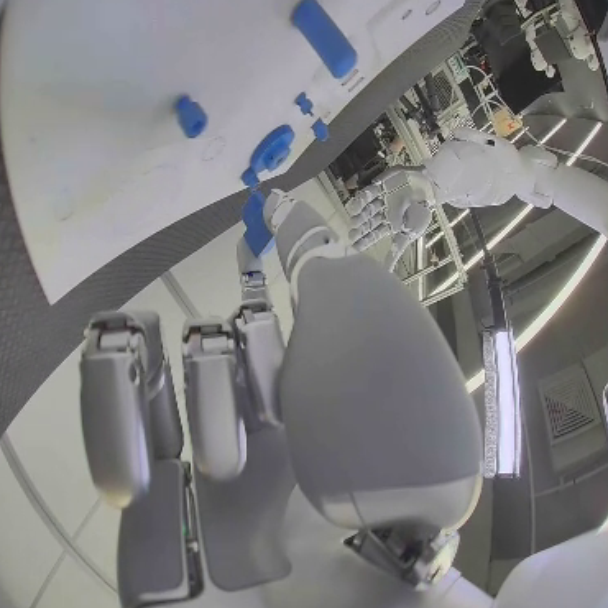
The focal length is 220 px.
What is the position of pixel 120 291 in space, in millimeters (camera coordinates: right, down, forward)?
(-224, -10, 215)

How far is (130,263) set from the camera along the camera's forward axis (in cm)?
19.6

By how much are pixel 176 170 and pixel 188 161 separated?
0.036 feet

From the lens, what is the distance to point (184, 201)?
0.643ft

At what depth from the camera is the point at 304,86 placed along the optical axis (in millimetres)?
175

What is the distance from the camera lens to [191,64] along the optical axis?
0.072m

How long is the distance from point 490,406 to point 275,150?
773 mm

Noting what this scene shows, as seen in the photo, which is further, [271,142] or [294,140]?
[294,140]

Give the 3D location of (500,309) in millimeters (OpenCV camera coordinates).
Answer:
(646, 22, 559)

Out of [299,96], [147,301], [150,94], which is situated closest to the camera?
[150,94]

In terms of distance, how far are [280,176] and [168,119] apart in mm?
344

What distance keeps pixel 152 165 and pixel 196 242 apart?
22.9cm

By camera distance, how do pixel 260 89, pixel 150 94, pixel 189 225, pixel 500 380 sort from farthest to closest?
pixel 500 380
pixel 189 225
pixel 260 89
pixel 150 94

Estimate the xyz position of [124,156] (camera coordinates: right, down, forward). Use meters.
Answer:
(-0.100, -0.064, 0.087)

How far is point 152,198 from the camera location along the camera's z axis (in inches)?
5.66

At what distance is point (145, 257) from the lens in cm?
21.9

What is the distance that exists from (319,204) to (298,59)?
1301 millimetres

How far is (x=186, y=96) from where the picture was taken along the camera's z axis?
0.086 metres

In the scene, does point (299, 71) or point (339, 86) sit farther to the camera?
point (339, 86)

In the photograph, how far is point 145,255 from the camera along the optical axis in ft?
0.707

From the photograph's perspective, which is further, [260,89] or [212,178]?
[212,178]

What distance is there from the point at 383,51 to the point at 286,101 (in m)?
0.138

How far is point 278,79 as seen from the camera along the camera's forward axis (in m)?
0.141
